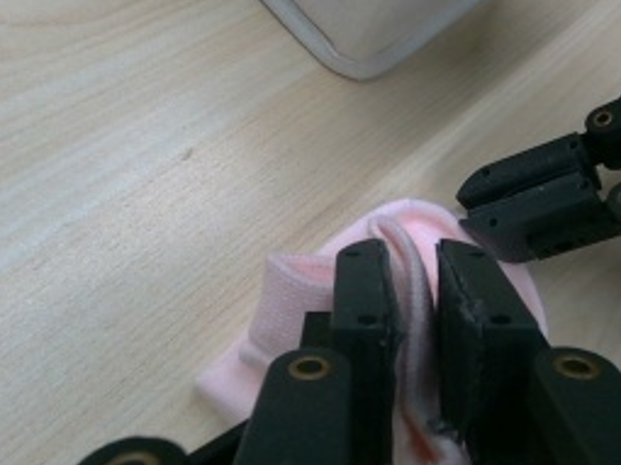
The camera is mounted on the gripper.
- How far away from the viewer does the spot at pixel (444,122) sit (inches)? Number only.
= 7.4
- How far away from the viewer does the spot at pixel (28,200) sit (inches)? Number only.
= 5.9
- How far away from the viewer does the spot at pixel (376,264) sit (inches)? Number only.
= 3.9
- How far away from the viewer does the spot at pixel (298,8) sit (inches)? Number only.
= 6.9
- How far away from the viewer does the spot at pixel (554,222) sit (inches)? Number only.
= 5.7
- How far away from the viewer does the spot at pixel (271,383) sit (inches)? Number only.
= 2.6
